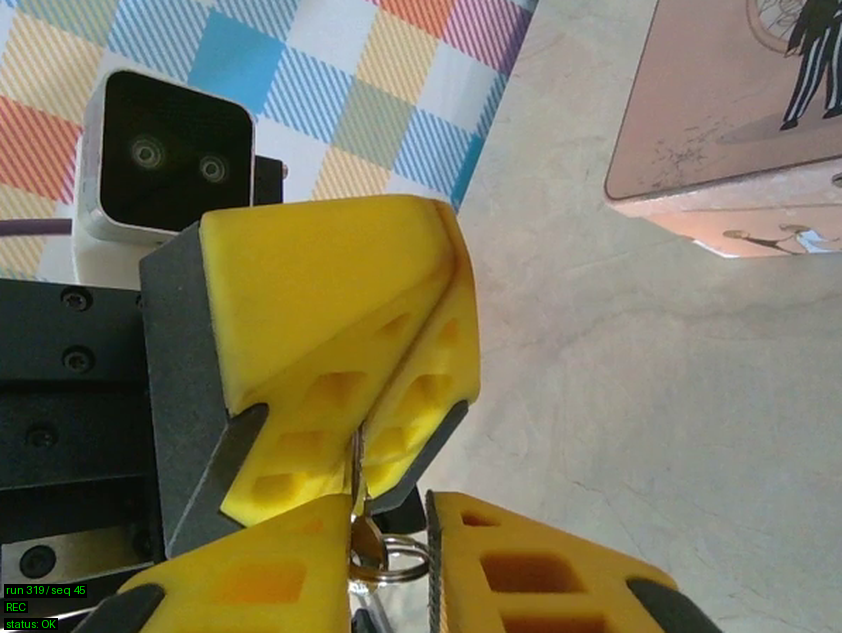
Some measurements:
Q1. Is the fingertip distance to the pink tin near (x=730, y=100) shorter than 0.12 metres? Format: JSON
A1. {"result": false}

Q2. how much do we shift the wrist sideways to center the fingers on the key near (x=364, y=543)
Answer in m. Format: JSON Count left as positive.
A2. {"left_m": 0.005}

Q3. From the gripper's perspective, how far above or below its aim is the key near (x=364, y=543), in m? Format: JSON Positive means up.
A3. {"up_m": -0.003}

